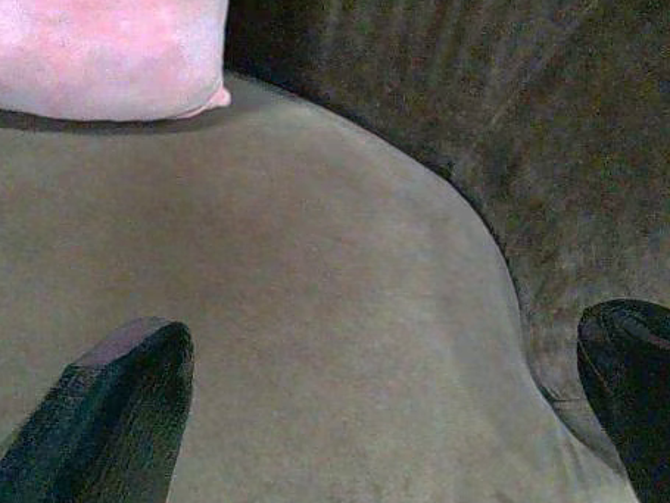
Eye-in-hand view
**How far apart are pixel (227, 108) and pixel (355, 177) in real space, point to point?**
That's roughly 147 mm.

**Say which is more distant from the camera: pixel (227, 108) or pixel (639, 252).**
Pixel (227, 108), by depth.

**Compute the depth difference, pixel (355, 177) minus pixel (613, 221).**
Just about 155 mm.

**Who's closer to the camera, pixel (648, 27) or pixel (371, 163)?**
Closer: pixel (648, 27)

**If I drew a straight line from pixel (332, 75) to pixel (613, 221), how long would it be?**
Roughly 327 mm in a straight line.

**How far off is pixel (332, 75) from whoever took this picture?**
Roughly 621 mm.

